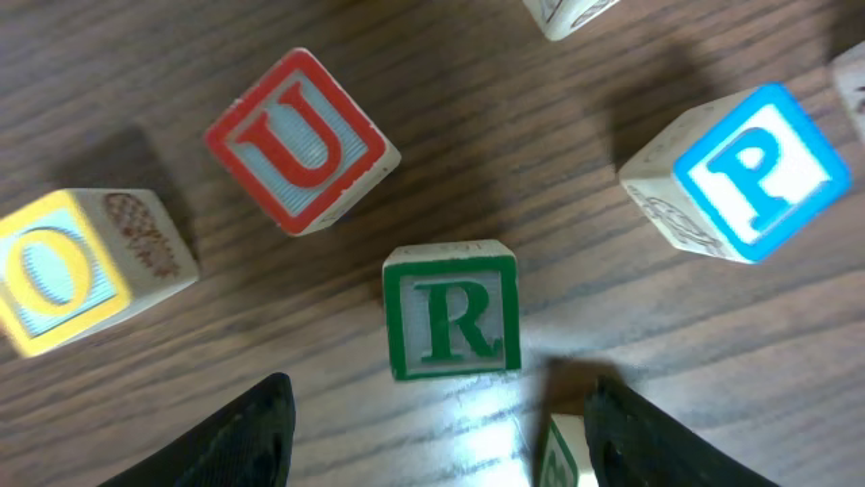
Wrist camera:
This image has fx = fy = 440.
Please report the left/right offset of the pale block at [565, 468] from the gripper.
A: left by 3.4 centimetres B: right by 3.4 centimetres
B
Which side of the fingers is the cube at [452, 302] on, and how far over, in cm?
right by 0.4 centimetres
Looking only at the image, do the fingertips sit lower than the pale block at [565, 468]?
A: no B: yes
A
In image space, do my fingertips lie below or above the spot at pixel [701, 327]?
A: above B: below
B
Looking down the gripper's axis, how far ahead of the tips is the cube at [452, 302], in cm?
1.1 centimetres
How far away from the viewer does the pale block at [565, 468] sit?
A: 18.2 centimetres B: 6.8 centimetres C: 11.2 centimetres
C
